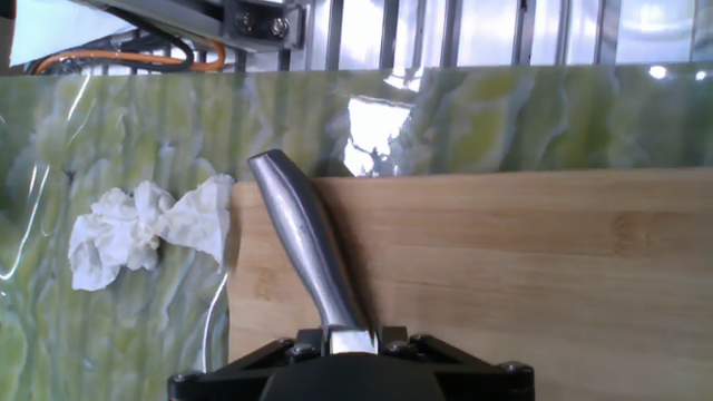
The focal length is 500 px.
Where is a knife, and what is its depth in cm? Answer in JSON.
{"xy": [303, 245], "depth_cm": 28.1}
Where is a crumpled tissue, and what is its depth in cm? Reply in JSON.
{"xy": [139, 232], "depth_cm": 39.2}
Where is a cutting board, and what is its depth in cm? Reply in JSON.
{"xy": [501, 267], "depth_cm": 25.0}
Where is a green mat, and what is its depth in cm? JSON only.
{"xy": [111, 134], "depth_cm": 43.4}
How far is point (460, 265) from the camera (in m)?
0.26
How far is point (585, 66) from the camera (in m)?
0.24
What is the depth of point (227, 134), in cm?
36.6
